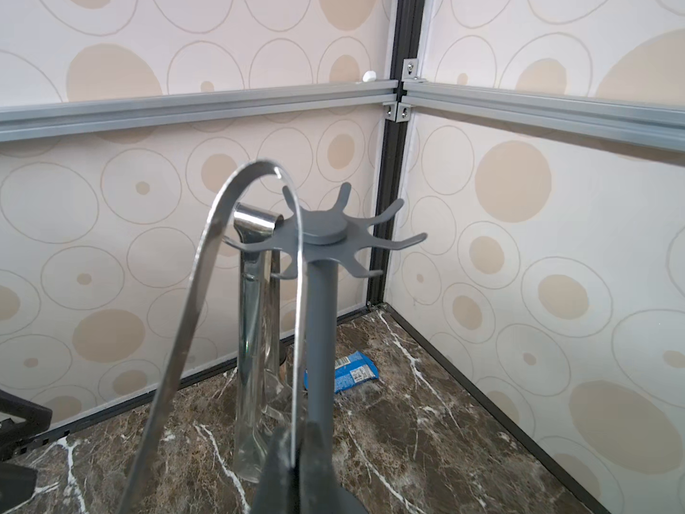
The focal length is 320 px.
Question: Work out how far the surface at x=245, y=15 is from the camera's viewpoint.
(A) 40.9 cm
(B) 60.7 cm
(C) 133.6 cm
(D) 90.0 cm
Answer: (A) 40.9 cm

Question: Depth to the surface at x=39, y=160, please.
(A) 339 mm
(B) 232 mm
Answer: (A) 339 mm

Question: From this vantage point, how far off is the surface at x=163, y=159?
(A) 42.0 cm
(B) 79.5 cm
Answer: (A) 42.0 cm

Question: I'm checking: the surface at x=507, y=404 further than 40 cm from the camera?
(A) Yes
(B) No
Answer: (A) Yes

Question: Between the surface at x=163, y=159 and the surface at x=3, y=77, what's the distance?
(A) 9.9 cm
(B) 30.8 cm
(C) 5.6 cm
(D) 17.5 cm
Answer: (D) 17.5 cm

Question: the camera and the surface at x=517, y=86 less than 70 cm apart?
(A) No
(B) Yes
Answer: (B) Yes

